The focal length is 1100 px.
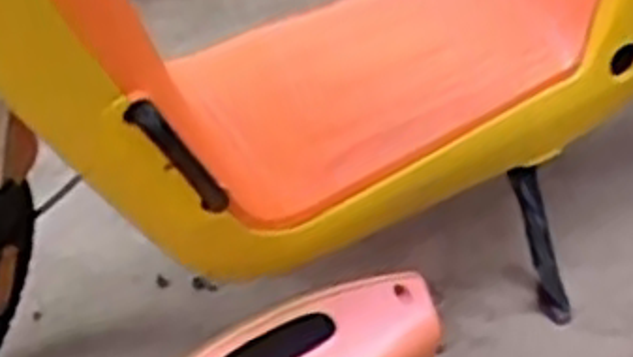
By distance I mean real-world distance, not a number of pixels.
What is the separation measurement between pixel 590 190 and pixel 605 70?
24.7 cm

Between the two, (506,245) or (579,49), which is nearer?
(579,49)

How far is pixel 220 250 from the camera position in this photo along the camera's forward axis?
1.058 meters

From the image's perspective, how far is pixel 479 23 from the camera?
3.793ft

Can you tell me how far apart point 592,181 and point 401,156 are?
0.377 meters

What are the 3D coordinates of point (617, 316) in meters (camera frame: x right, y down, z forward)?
(0.332, 0.152, 1.188)

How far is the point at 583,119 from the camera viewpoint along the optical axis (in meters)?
1.183

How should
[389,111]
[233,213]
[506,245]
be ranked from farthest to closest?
[506,245] → [389,111] → [233,213]

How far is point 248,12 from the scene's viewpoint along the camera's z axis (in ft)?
6.408

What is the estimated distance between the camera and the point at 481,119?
1.114m

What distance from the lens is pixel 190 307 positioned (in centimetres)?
135.4

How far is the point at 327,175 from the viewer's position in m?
1.055

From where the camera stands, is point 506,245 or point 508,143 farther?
point 506,245

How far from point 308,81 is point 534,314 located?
366mm

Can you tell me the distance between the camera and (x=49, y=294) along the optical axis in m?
1.385

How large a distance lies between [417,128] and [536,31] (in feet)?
0.584

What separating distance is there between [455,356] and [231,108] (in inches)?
14.06

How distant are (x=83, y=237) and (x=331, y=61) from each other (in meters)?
0.417

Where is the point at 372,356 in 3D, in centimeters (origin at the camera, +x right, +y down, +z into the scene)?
(5.2, 16.3, 100.5)

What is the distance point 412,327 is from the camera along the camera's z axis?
1.022 m

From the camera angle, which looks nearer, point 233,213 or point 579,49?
point 233,213

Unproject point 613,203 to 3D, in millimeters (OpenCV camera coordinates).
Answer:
(364, 30, 1327)

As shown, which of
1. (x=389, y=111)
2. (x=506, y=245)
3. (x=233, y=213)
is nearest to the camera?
(x=233, y=213)
